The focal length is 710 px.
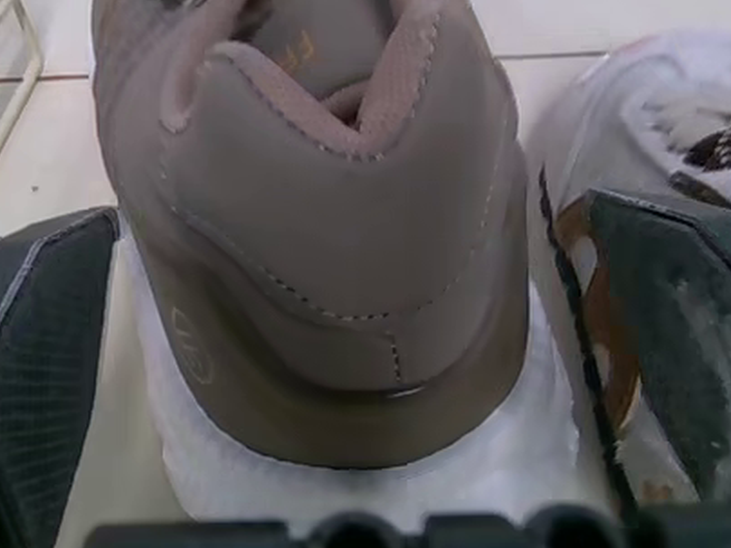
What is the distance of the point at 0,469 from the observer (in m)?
0.063

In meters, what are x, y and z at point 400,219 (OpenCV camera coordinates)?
(0.003, -0.006, 0.072)

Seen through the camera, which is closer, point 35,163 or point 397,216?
point 397,216

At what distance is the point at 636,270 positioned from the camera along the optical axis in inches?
3.58

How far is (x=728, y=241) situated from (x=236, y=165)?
0.177ft

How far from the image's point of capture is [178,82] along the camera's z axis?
0.285 feet

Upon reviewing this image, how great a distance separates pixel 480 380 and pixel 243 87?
5.2cm

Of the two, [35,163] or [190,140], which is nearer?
[190,140]

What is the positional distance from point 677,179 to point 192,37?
0.325ft

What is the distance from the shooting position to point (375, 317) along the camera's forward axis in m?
0.075

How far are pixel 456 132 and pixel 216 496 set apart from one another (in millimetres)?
66

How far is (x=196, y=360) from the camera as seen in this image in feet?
0.319

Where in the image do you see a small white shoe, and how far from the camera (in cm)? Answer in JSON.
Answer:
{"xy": [690, 138], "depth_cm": 15.2}

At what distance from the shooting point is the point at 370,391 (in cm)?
8.9

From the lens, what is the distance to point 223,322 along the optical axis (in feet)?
0.287

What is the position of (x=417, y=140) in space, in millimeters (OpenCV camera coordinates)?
(5, -14, 73)

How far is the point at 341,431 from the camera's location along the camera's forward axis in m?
0.093
